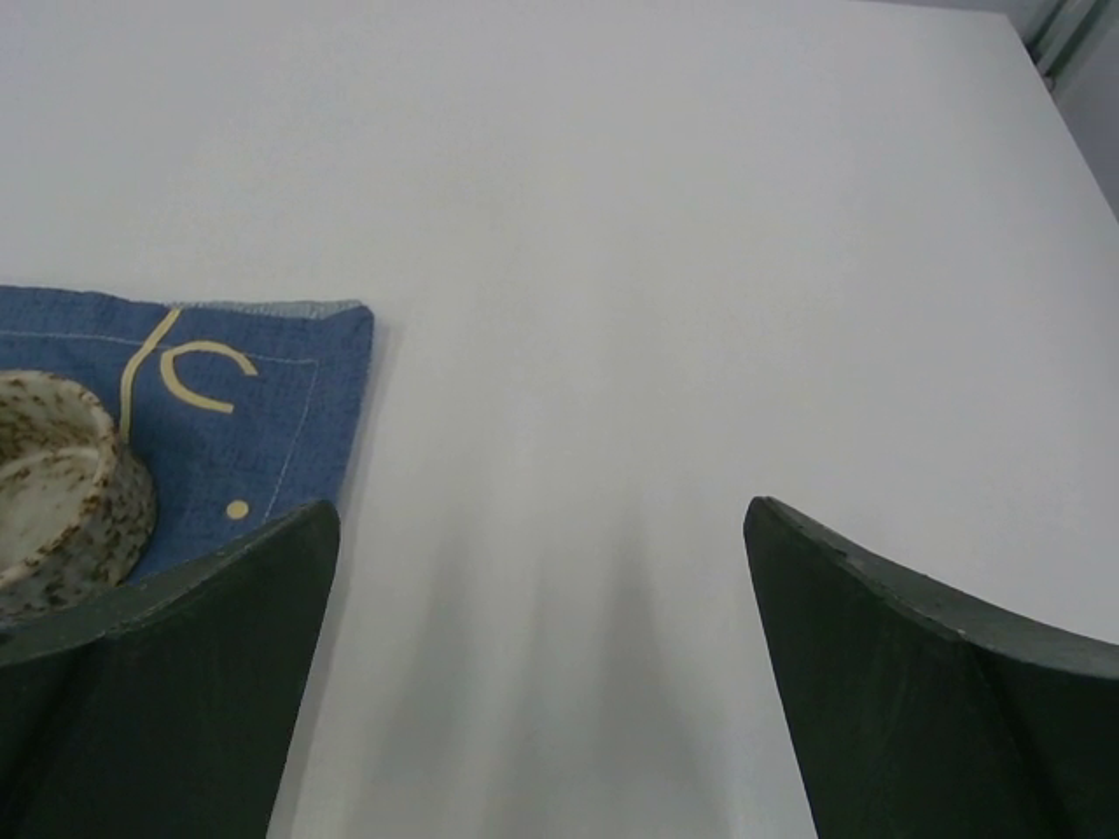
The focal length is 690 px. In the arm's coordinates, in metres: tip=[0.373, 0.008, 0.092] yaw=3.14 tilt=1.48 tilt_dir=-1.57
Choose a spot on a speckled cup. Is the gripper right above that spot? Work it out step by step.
Speckled cup: at (83, 458)
Spot straight below the gripper: (535, 630)
Gap right in the image ~ -0.153 m
Gap up in the image ~ 0.052 m
Image right, in the arm's axes = (cos(yaw), sin(yaw)) = (cos(3.14), sin(3.14)) = (-1.000, 0.002)
Image up, in the arm's axes = (-sin(yaw), cos(yaw)) = (-0.002, -1.000)
Move = gap right * image right + gap up * image up = -0.153 * (-1.000, 0.002) + 0.052 * (-0.002, -1.000) = (0.153, -0.052) m
New position = tip + move = (0.373, 0.008) + (0.153, -0.052) = (0.526, -0.044) m
Distance to move = sqrt(0.153**2 + (-0.052)**2) = 0.162 m
Lined up (within 0.02 m)? 0.162 >= 0.02, so no
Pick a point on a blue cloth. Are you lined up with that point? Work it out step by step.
Blue cloth: at (242, 397)
Spot straight below the gripper: (535, 630)
Gap right in the image ~ -0.105 m
Gap up in the image ~ 0.077 m
Image right, in the arm's axes = (cos(yaw), sin(yaw)) = (cos(3.14), sin(3.14)) = (-1.000, 0.002)
Image up, in the arm's axes = (-sin(yaw), cos(yaw)) = (-0.002, -1.000)
Move = gap right * image right + gap up * image up = -0.105 * (-1.000, 0.002) + 0.077 * (-0.002, -1.000) = (0.105, -0.077) m
New position = tip + move = (0.373, 0.008) + (0.105, -0.077) = (0.478, -0.069) m
Distance to move = sqrt(0.105**2 + (-0.077)**2) = 0.130 m
Lined up (within 0.02 m)? 0.130 >= 0.02, so no
